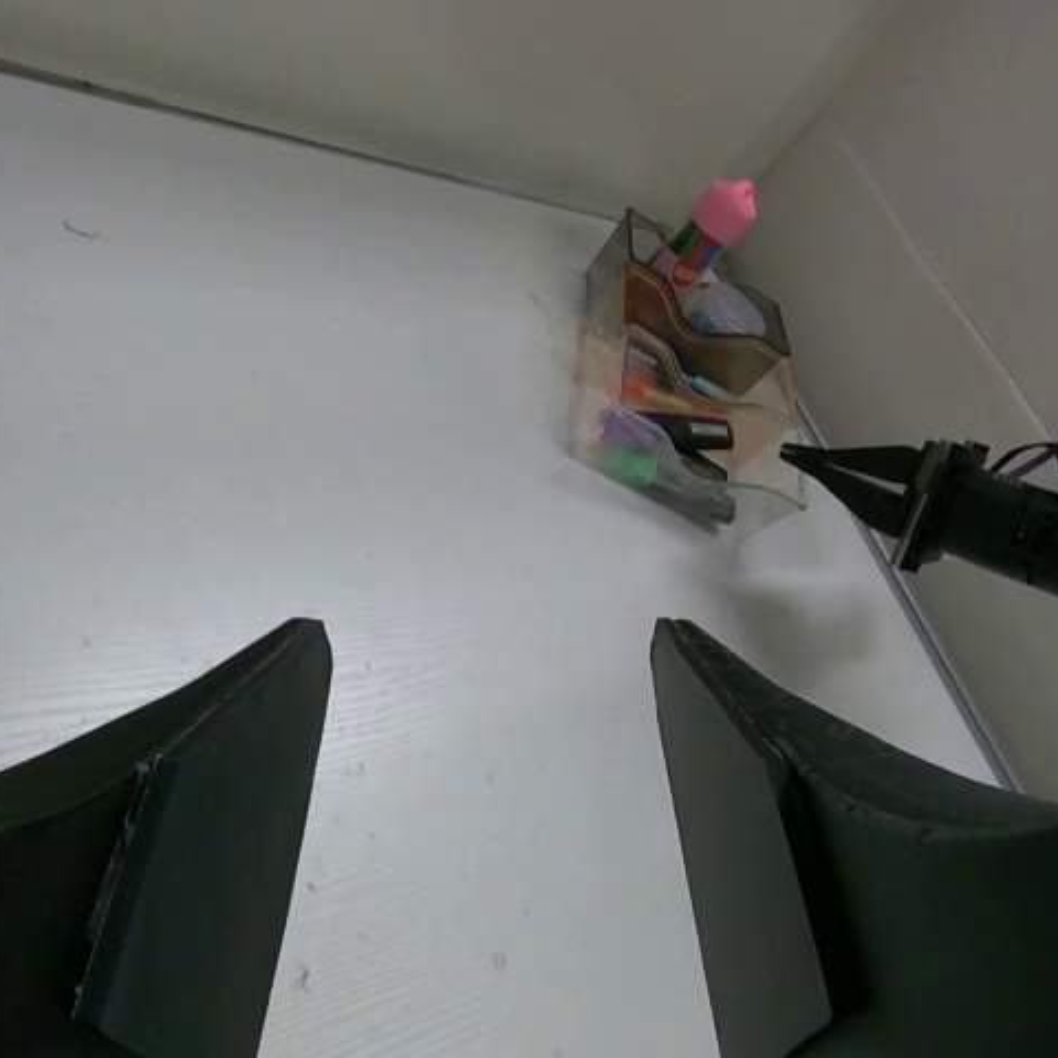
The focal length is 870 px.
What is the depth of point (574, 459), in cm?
58.6
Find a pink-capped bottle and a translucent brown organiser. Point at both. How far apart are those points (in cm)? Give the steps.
Pink-capped bottle: at (724, 210), depth ≈ 63.1 cm
Translucent brown organiser: at (644, 362), depth ≈ 60.6 cm
Offset in the image plane ≈ 13.3 cm
Depth offset = 63.1 - 60.6 = 2.5 cm
Straight-line distance = √(offset in the image plane² + depth offset²) = √(13.3² + 2.5²) = 13.5 cm
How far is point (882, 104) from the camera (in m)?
0.77
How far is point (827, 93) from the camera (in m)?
0.79
